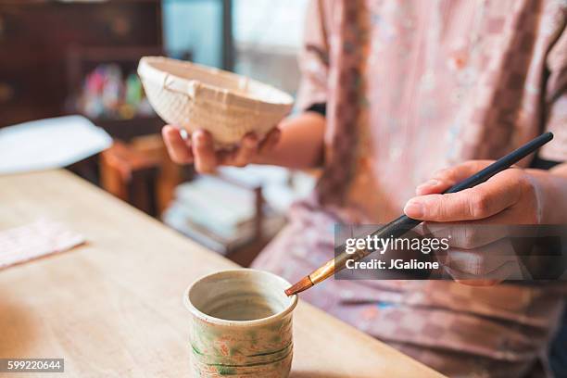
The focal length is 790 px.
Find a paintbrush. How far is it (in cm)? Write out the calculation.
Pixel: (409, 221)
Edge pixels: (287, 294), (552, 134)
Size in pixels = sqrt((552 - 287)**2 + (294 - 134)**2) = 310 px
Actual size ~ 19.8 cm
Depth = focal length * actual size / size in pixels = 790 * 19.8 / 310 = 50.5 cm
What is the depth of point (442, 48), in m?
0.790
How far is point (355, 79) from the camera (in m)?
0.873
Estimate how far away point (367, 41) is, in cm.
85.9
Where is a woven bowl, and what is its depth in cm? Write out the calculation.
Pixel: (212, 99)
Edge pixels: (140, 77), (281, 119)
Size in pixels = sqrt((281 - 140)**2 + (119 - 77)**2) = 147 px
Actual size ~ 12.6 cm
Depth = focal length * actual size / size in pixels = 790 * 12.6 / 147 = 67.7 cm
